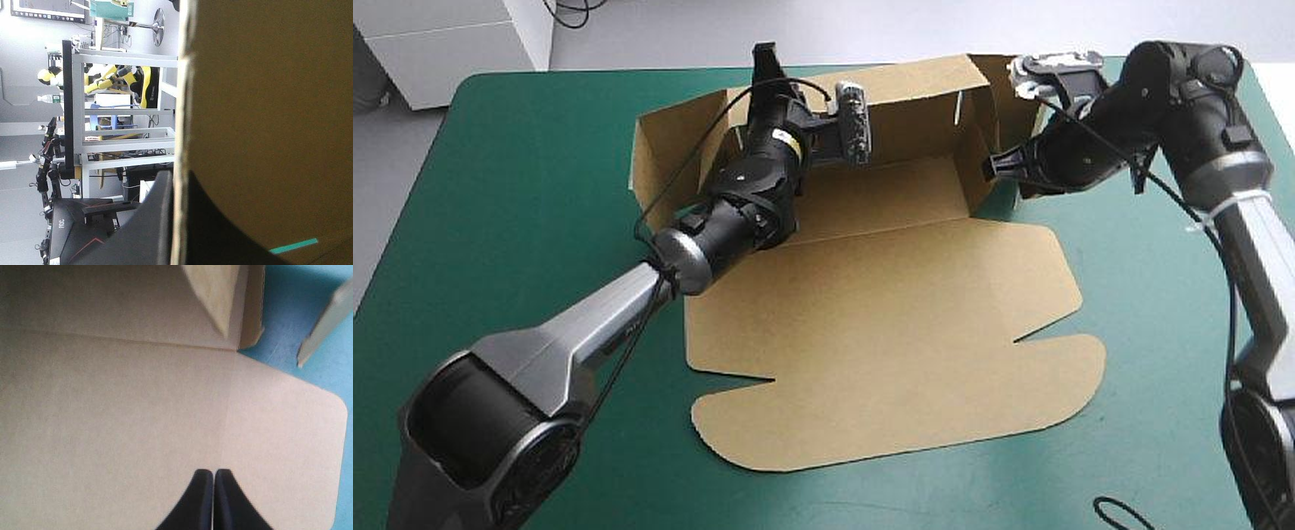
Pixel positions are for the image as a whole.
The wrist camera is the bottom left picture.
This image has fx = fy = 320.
Quick sanity check: is the flat board near x=99, y=429 closer than 11 cm to the end effector tips?
Options: Yes | No
Answer: No
